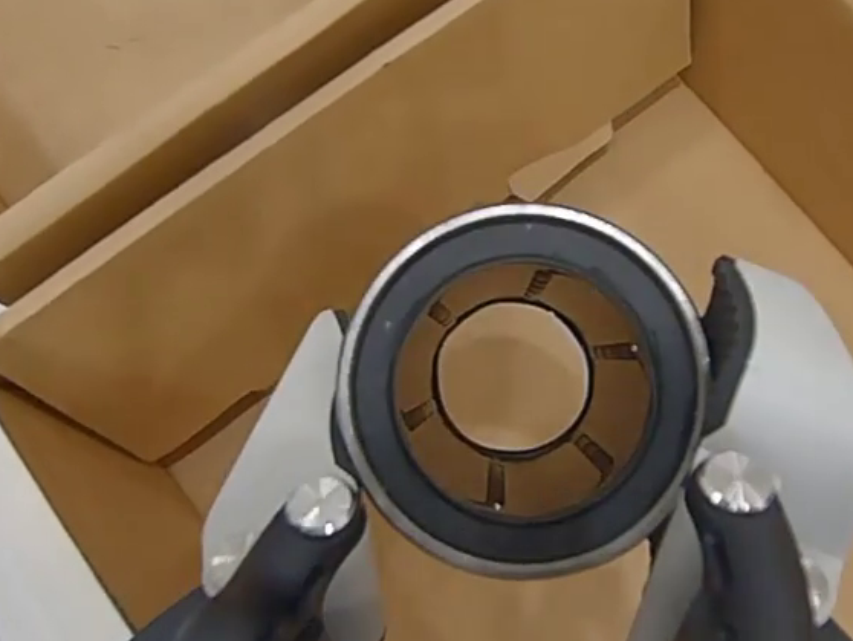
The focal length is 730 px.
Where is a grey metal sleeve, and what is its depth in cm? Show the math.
Location: (378, 390)
Opposite edges: (499, 578), (547, 206)
Size in the image = √((547 − 499)² + (578 − 206)²) = 375 px
Physical size ≈ 5.5 cm
Depth = focal length × physical size ÷ size in the image = 730 × 5.5 ÷ 375 = 10.7 cm
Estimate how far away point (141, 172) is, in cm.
16.1
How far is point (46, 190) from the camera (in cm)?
15.7
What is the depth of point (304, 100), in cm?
16.2
